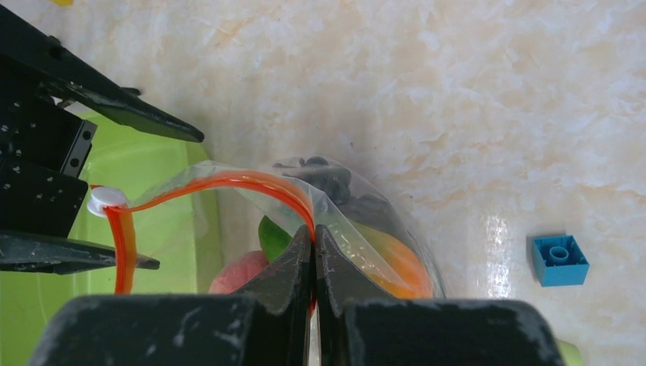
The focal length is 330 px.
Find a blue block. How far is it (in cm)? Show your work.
Location: (561, 266)
Edge pixels: (559, 236), (562, 285)
Span in the image = sqrt((562 - 559)**2 + (285 - 236)**2) = 49 px
Actual span ~ 4.2 cm
Depth = focal length * actual span / span in the image = 330 * 4.2 / 49 = 28.3 cm
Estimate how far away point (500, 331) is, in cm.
3.1
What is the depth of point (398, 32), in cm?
35.1
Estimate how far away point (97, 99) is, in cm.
17.9
